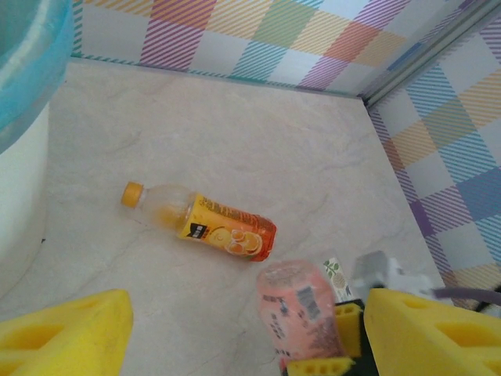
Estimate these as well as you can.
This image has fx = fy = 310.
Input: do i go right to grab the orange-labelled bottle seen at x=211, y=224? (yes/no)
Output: no
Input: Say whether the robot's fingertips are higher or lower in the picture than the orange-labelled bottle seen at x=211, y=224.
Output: lower
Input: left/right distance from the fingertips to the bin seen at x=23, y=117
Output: 79 millimetres left
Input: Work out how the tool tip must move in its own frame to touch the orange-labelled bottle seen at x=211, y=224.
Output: 43 millimetres left, 135 millimetres down, 256 millimetres forward
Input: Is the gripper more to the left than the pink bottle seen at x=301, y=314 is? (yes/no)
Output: yes
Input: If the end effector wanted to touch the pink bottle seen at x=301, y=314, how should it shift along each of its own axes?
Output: 47 millimetres right, 137 millimetres down, 119 millimetres forward
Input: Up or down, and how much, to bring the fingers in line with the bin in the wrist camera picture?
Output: 48 millimetres up
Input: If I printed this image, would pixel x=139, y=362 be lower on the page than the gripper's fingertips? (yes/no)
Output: yes
